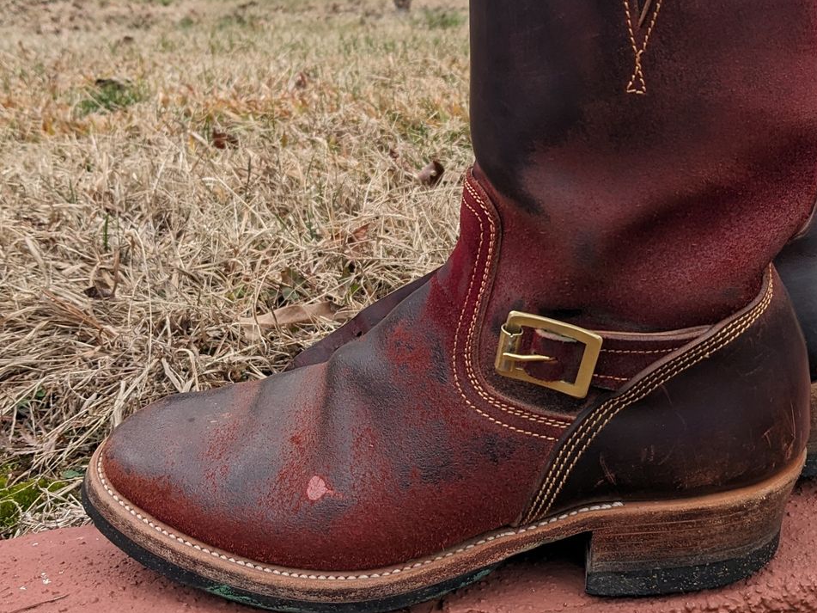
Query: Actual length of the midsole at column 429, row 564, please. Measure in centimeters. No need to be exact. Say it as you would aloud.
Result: Twenty-nine centimetres
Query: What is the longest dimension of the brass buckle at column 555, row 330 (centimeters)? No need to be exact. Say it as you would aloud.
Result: Four centimetres
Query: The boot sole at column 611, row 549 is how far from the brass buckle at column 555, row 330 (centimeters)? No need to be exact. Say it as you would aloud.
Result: Eleven centimetres
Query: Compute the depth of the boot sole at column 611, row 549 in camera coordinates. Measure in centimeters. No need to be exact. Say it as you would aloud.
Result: Sixty-two centimetres
